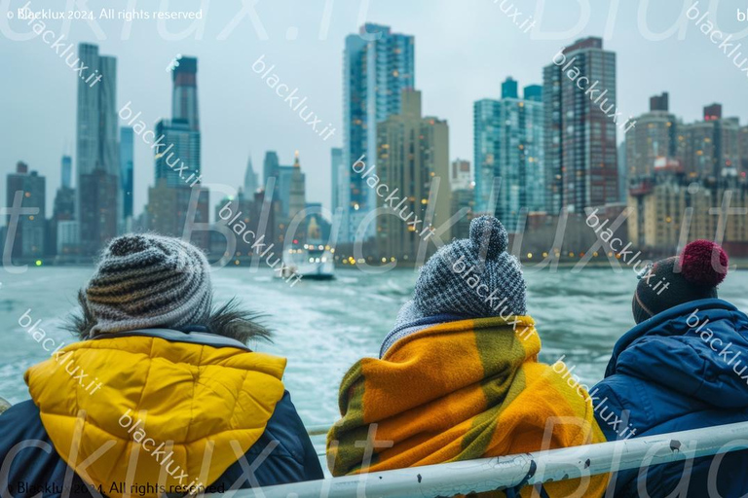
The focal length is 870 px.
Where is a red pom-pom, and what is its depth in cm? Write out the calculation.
Pixel: (703, 264)
Endpoints: (684, 248), (724, 279)
Apparent size = √((724 − 684)² + (279 − 248)²) = 51 px
Physical size ≈ 11.8 cm
Depth = focal length × physical size ÷ apparent size = 870 × 11.8 ÷ 51 = 201.3 cm
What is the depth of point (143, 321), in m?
1.672
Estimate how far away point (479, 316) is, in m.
1.781
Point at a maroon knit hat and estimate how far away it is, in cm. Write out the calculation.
Pixel: (680, 279)
Endpoints: (632, 307), (726, 253)
Apparent size = √((726 − 632)² + (307 − 253)²) = 108 px
Physical size ≈ 25.4 cm
Depth = focal length × physical size ÷ apparent size = 870 × 25.4 ÷ 108 = 204.6 cm
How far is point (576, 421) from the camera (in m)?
1.710
